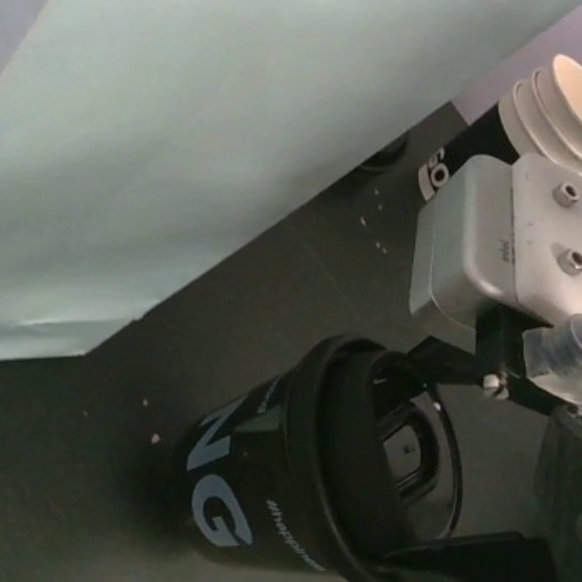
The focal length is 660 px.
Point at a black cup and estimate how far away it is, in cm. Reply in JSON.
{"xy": [324, 472], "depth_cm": 21.3}
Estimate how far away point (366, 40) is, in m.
0.156
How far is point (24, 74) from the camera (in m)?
0.132
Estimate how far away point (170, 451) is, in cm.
31.0
